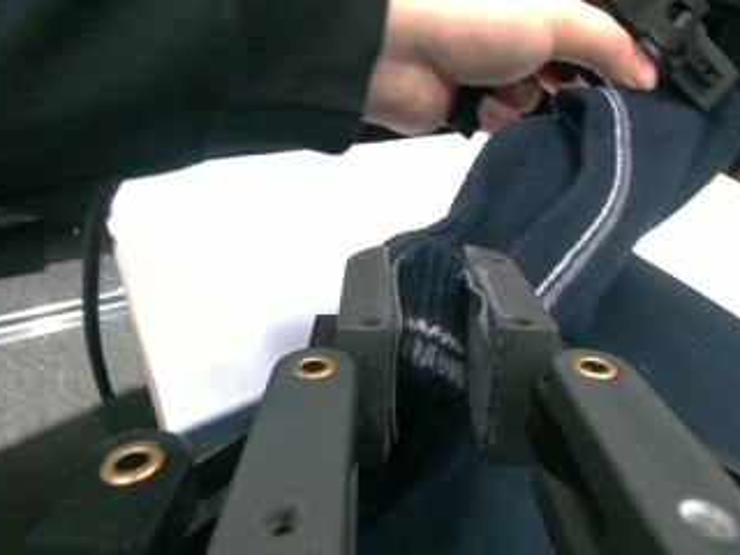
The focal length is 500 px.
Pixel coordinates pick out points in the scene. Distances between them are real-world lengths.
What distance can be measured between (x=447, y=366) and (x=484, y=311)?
13 mm

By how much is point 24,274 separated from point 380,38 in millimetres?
1349

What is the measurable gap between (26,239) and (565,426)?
1519 mm

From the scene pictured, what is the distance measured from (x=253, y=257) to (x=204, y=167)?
0.377ft

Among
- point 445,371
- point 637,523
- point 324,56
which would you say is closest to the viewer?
point 637,523

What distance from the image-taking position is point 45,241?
4.273 ft

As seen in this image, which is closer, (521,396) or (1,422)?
(521,396)

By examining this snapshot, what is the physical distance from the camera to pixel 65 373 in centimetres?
101.5

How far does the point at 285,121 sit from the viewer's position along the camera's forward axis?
0.171 m

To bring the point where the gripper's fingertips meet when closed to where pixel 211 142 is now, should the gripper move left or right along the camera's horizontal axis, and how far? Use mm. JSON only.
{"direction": "left", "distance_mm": 64}

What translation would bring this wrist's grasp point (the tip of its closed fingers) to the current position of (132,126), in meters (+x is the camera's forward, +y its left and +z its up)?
(0.031, 0.079, 0.049)

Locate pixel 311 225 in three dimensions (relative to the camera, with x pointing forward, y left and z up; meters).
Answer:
(0.338, 0.039, 0.035)

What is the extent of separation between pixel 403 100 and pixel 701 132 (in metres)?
0.153

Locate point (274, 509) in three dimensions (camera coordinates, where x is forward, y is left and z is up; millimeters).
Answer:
(50, 10, -23)

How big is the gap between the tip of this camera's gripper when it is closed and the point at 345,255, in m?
0.208

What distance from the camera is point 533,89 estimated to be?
0.786 feet

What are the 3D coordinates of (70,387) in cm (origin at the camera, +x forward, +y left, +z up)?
(99.1, 58.1, -21.4)

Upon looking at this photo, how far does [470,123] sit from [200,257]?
172 mm

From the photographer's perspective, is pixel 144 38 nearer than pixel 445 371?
No

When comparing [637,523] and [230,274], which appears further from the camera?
[230,274]

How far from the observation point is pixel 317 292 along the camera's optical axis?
0.289 metres

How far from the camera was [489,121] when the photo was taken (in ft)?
0.799

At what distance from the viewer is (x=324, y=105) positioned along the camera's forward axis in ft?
0.561

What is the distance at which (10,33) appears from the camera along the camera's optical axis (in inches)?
4.70

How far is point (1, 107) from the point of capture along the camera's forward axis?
12.3cm

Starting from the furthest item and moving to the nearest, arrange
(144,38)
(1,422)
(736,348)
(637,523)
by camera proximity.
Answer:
(1,422) → (736,348) → (144,38) → (637,523)

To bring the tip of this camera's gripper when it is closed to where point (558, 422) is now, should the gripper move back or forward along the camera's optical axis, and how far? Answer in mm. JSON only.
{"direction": "back", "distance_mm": 44}
